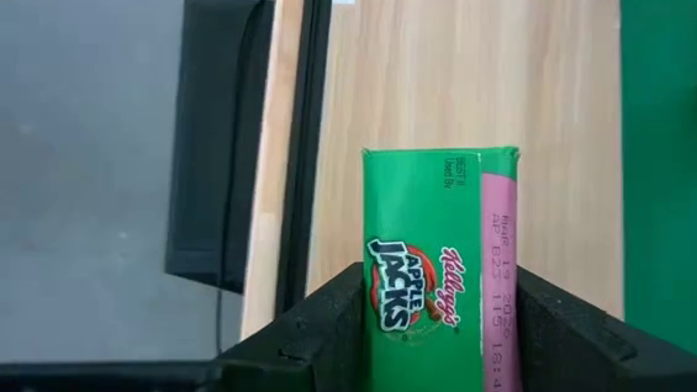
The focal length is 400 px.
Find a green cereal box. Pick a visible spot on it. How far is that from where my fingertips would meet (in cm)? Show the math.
Where the fingertips would meet: pixel (435, 279), depth: about 11.0 cm
Green cereal box: pixel (442, 372), depth: about 8.1 cm
Forward = object depth - fingertip depth = 8.1 - 11.0 = -2.9 cm
Right of the fingertips: about -0.1 cm
Down from the fingertips: about 1.4 cm
Distance = sqrt(forward^2 + right^2 + down^2) = sqrt((-2.9)^2 + (-0.1)^2 + 1.4^2) = 3.2 cm
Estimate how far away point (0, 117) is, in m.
1.014
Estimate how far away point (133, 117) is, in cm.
105.5
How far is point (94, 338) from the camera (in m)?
0.984
